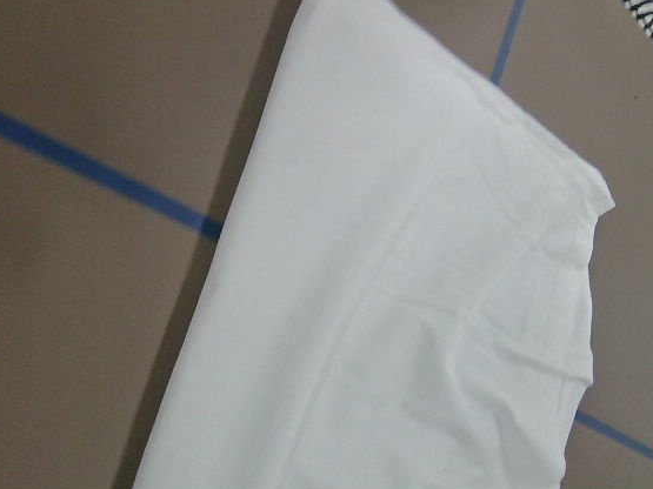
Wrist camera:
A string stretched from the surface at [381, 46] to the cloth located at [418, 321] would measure 178 mm.
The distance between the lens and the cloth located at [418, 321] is 356 mm.
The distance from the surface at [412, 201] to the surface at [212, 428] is 186 mm.
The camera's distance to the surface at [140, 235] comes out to 255 mm.
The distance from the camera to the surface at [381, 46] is 349 mm.
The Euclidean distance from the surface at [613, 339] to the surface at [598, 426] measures 79 mm.
